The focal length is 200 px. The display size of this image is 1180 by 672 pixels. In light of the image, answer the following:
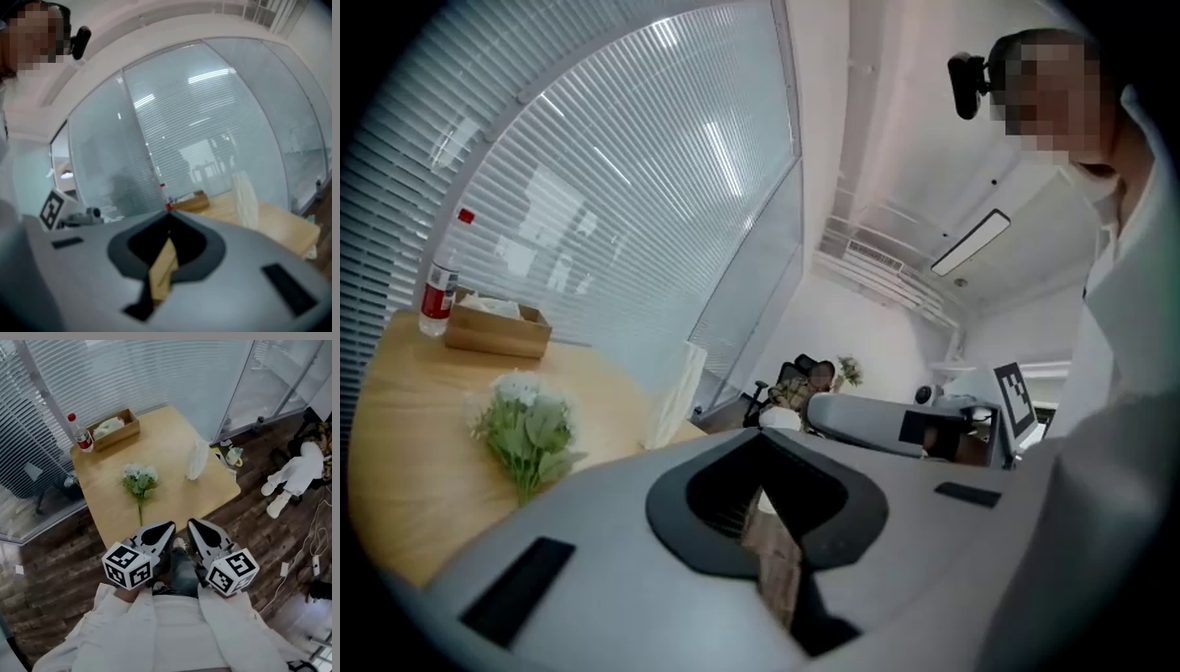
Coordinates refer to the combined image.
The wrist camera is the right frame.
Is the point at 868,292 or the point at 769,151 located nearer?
the point at 769,151

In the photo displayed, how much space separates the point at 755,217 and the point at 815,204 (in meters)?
1.332

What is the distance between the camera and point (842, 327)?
3.285 metres

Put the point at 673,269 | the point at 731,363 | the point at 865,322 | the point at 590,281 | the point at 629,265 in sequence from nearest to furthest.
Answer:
the point at 590,281 < the point at 629,265 < the point at 673,269 < the point at 731,363 < the point at 865,322

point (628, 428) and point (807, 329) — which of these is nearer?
point (628, 428)

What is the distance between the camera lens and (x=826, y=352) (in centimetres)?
324.3

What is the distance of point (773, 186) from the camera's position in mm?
1125

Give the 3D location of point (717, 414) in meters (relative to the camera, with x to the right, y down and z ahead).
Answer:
(-0.490, 0.948, 2.264)

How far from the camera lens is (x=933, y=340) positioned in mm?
2947

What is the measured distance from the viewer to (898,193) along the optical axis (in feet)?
6.108

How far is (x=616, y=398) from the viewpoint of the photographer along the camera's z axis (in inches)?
15.77

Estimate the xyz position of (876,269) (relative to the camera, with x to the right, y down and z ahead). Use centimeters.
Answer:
(184.1, -102.8, 274.8)

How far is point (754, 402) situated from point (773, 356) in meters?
1.770

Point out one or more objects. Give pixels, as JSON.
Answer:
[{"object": "flowers", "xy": [527, 435]}]

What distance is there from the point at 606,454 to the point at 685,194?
81.7cm

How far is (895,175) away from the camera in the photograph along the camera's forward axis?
1.664 metres

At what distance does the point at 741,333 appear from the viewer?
1.870 m

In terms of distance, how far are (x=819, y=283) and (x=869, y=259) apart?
1.005m
